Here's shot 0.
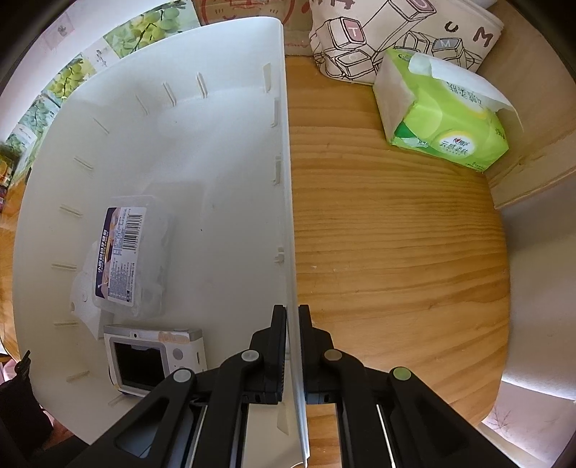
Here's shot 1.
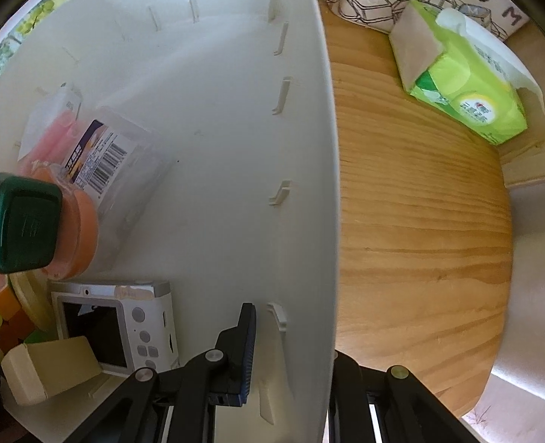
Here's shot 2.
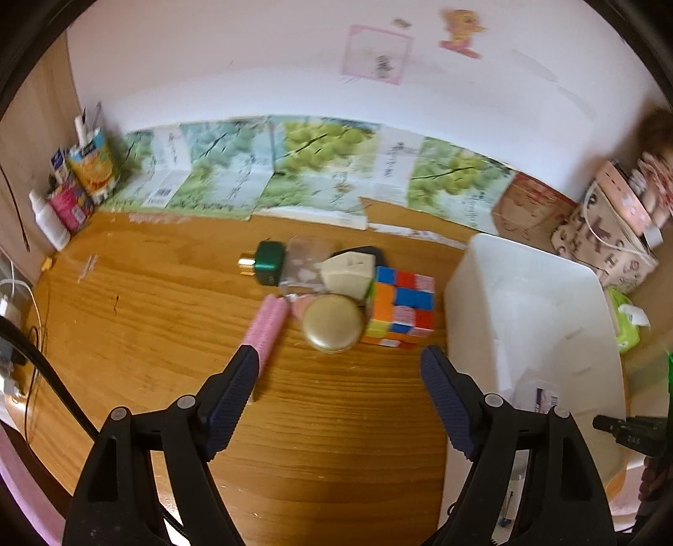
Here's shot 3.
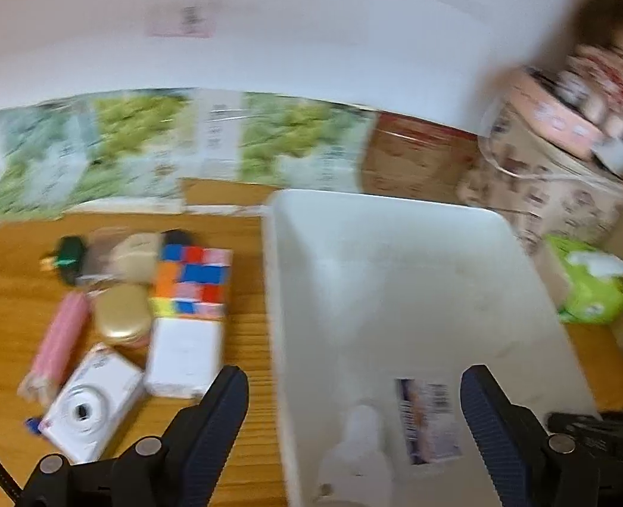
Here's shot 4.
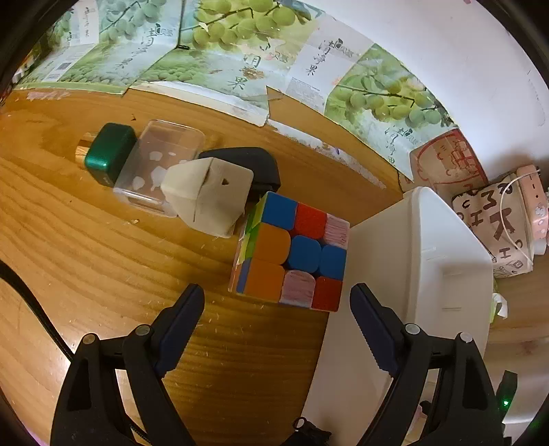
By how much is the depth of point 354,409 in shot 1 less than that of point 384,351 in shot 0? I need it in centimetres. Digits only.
10.6

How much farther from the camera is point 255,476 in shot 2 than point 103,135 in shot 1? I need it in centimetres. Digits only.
7.4

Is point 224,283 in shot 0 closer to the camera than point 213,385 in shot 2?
no

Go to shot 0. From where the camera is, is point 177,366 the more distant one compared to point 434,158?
no

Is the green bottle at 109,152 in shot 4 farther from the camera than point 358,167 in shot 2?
no

